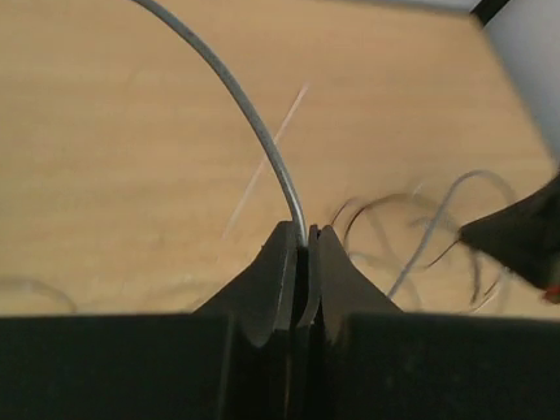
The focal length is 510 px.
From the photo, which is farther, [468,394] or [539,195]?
[539,195]

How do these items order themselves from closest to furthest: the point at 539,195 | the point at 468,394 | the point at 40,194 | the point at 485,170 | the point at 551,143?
1. the point at 468,394
2. the point at 539,195
3. the point at 40,194
4. the point at 485,170
5. the point at 551,143

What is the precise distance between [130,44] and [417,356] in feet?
2.059

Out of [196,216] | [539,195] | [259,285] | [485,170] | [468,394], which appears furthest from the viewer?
[485,170]

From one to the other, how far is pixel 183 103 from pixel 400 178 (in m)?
0.293

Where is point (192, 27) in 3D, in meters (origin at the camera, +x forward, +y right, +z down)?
(0.648, -0.112, -0.235)

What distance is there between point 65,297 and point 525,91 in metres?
0.830

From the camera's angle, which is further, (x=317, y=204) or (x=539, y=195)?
(x=317, y=204)

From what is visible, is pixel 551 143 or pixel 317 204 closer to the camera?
pixel 317 204

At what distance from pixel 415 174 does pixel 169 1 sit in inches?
15.61

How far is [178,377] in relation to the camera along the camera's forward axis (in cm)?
3.3

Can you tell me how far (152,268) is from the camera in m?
0.485

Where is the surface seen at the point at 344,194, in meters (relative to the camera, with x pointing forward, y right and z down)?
(0.616, 0.079, -0.019)

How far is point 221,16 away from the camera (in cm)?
67.7

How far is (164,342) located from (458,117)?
809mm

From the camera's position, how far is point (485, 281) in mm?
634

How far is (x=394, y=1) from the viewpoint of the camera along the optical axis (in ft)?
2.815

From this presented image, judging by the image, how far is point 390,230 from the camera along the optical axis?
24.20 inches

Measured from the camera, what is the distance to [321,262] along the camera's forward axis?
10.9 cm

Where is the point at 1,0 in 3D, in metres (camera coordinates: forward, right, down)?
(0.557, -0.306, -0.231)

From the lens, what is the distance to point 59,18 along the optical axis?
574 millimetres

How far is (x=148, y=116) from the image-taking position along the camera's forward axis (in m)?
0.561

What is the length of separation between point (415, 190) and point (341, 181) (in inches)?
4.40
